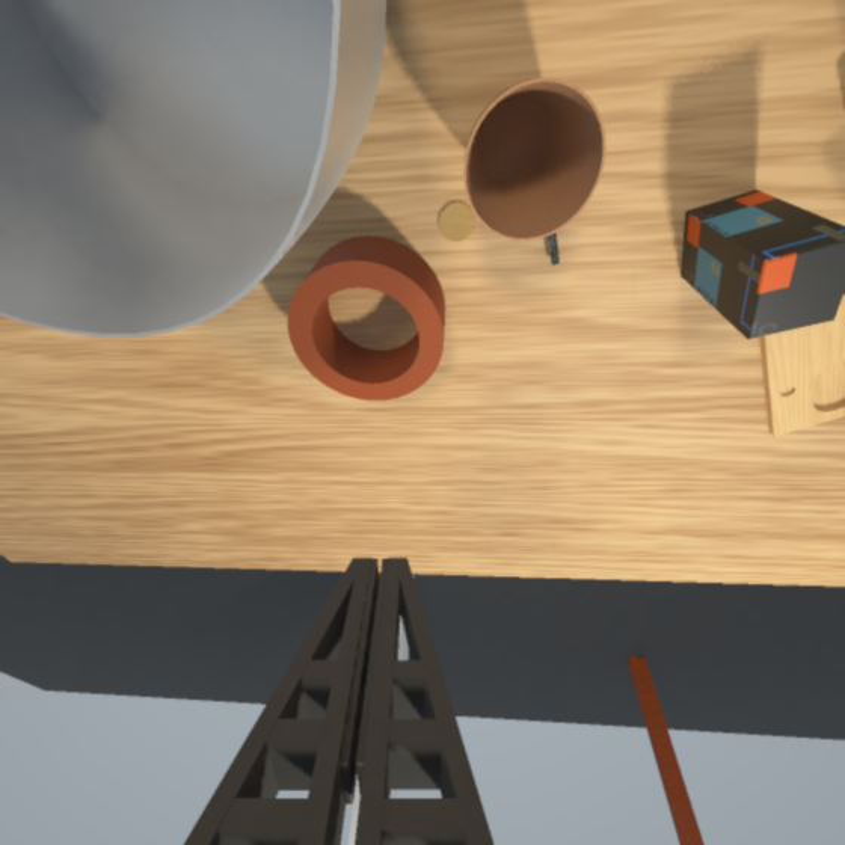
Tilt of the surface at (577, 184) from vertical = 4°
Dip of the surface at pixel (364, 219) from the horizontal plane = 0°
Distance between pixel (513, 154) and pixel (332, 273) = 13.0 centimetres
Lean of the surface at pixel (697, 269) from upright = 0°
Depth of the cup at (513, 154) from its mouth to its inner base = 7.6 centimetres
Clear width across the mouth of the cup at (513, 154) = 5.9 centimetres
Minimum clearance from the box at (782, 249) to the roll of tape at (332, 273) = 16.4 centimetres
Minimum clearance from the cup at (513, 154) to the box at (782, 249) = 8.9 centimetres
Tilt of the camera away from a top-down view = 42°
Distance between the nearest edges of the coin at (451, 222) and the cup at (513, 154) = 2.1 centimetres
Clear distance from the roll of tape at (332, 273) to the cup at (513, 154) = 5.9 centimetres
